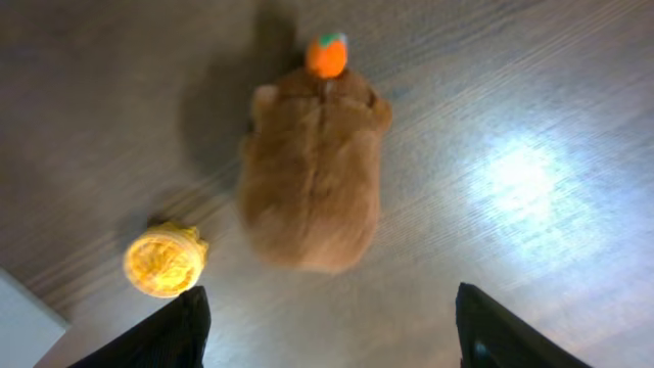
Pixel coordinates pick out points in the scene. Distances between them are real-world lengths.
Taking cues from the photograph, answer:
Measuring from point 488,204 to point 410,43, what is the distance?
0.13 meters

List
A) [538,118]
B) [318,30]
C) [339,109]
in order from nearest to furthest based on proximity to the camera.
[339,109]
[318,30]
[538,118]

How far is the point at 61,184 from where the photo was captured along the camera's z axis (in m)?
0.23

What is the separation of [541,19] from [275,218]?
0.20 m

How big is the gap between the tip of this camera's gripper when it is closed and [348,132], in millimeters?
84

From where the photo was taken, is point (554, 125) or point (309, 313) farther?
point (309, 313)

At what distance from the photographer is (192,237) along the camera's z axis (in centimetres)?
24.1

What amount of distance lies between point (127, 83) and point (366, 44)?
15.4 centimetres

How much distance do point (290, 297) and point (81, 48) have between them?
0.23m

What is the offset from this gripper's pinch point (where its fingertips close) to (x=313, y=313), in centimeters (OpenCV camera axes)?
(-0.9, 7.5, 18.4)

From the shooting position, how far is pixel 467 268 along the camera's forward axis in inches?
10.43

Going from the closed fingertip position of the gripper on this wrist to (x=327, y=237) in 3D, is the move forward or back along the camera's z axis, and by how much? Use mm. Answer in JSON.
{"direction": "forward", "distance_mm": 61}

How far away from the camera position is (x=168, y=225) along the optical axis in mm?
243

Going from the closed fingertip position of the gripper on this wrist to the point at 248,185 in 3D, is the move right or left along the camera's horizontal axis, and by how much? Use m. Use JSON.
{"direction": "left", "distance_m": 0.037}

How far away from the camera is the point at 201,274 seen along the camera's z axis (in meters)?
0.26

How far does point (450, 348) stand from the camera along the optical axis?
295 mm

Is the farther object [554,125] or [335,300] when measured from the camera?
[335,300]

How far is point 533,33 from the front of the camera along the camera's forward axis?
204 mm

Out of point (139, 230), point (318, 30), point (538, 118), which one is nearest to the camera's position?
point (318, 30)

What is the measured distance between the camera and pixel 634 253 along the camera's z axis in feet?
0.86

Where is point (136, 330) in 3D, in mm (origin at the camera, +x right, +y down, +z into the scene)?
(-39, 31, 68)

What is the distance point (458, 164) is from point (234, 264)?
0.18m

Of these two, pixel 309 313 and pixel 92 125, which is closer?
pixel 92 125

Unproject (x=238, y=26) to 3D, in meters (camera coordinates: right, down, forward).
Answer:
(-0.052, -0.095, 0.201)

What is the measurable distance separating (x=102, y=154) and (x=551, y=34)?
0.30 metres

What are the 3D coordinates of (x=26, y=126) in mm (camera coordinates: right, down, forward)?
(-200, -38, 220)

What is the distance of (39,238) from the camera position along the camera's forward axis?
0.25m
